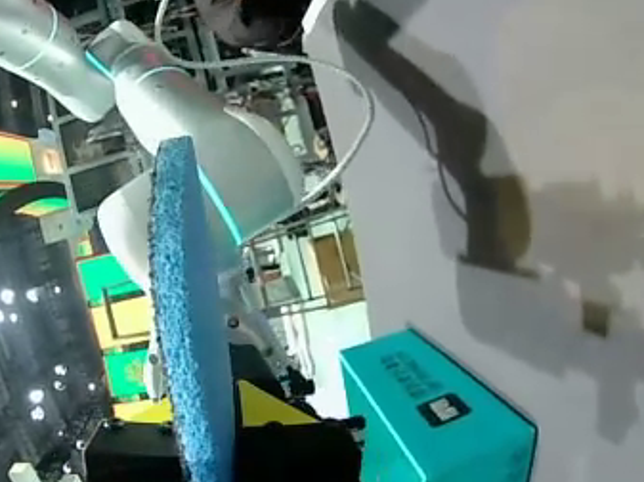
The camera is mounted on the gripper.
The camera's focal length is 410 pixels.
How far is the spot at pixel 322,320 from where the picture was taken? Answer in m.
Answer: approx. 5.173 m
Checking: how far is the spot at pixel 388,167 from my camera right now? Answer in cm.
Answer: approx. 64.6 cm
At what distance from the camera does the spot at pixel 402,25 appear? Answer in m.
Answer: approx. 0.457 m
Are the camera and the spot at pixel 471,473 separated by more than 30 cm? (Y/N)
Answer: Y
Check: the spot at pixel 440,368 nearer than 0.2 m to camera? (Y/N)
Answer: N
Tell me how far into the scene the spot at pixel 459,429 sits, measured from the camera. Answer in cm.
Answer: approx. 41.1 cm
